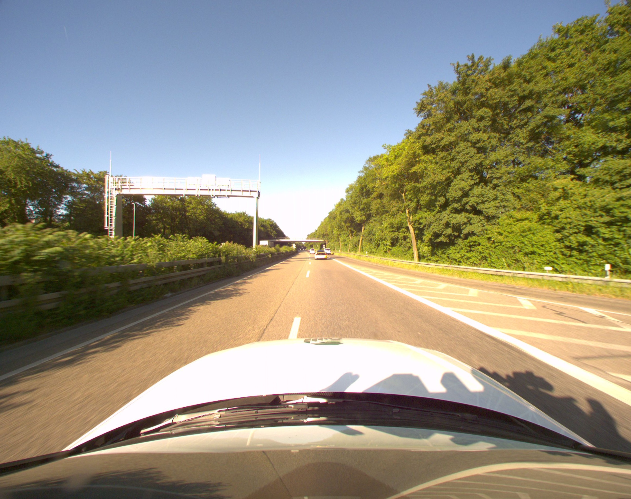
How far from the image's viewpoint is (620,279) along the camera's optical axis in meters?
8.88

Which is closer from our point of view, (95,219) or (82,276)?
(82,276)

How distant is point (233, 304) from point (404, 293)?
533cm

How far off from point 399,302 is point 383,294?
1.13 meters

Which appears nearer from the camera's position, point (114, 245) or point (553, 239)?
point (114, 245)

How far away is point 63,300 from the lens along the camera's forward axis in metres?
4.88

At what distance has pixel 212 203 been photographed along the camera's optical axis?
6320 centimetres

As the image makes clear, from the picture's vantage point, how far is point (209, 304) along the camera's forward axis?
6.72m

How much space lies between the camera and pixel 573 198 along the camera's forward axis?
40.7ft

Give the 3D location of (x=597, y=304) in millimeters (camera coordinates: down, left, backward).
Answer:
(1706, -8512, -7246)

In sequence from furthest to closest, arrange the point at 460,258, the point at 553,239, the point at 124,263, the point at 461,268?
1. the point at 460,258
2. the point at 461,268
3. the point at 553,239
4. the point at 124,263

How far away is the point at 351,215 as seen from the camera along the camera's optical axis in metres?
47.8

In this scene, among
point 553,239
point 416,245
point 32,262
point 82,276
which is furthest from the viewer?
point 416,245

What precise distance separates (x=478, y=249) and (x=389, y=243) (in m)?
14.2

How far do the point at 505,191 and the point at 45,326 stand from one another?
844 inches

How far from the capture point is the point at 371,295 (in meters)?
7.56

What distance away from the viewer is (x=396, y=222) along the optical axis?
88.8ft

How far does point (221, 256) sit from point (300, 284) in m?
6.26

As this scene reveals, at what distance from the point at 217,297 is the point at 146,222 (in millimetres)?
55213

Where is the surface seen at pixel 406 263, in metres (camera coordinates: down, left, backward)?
(1.38, -7.65, -20.91)

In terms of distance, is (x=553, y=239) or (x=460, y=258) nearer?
(x=553, y=239)

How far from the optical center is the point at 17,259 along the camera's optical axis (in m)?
4.37

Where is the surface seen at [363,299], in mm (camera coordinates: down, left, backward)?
(1497, -1284, -6919)
